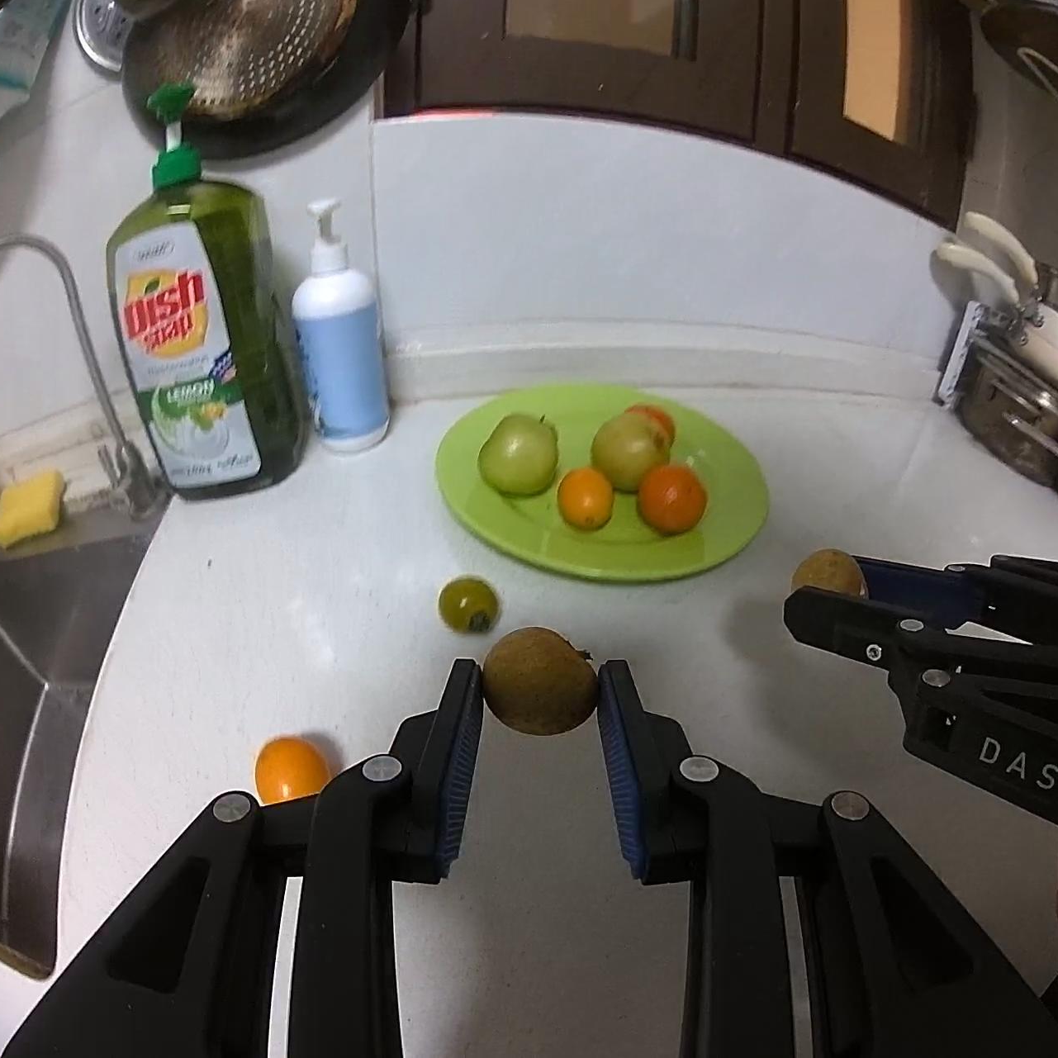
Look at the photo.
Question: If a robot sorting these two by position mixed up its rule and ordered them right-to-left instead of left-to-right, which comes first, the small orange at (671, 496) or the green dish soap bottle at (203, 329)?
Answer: the small orange

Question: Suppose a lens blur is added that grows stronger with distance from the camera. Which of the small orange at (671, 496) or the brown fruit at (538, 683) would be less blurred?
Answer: the brown fruit

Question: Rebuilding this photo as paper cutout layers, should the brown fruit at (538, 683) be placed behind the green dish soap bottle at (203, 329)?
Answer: no

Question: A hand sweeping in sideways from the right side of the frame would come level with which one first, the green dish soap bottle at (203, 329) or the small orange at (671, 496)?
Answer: the small orange

